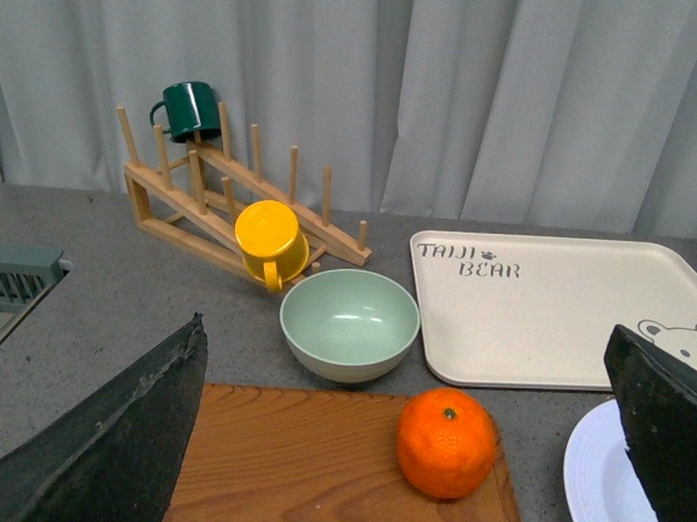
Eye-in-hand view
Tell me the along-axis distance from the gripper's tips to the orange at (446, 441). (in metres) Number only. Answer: 0.142
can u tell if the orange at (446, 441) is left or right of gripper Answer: right
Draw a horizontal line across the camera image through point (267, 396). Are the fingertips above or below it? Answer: above
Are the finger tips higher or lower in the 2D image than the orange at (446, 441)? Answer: higher
